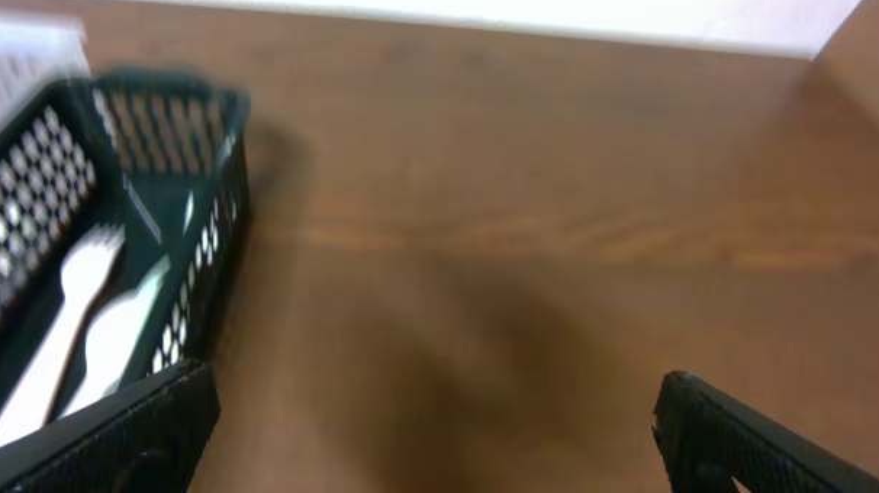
Query: up or down in the picture so the gripper points at the white basket at pixel (x=28, y=52)
Reply in plain English.
Result: The gripper should go up.
Query: How much should the claw move across and up or down to aim at the black basket at pixel (x=138, y=128) (mm)? Reply in plain English.
Result: The move is 202 mm to the left and 2 mm up.
Query: State the distance between the gripper fingertips and the fork at pixel (x=93, y=254). Give it in mm. Reply in plain English.
Result: It's 295 mm.
Query: Where is the thin white utensil at pixel (x=112, y=338) left-right relative to the gripper fingers, and how far (mm)? Reply in plain English.
Result: For the thin white utensil at pixel (x=112, y=338): 182 mm to the left.
Query: sideways offset the white basket at pixel (x=28, y=52) vs gripper
Give it in mm. Reply in plain English.
Result: Roughly 283 mm to the left.
Query: How far forward is the thin white utensil at pixel (x=112, y=338), measured from the fingertips along where the gripper points (mm)? Reply in plain English.
Result: 141 mm more.
Query: How far ahead along the tool axis is the black basket at pixel (x=138, y=128) from the TCP (mm)? Reply in plain English.
Result: Something like 245 mm.
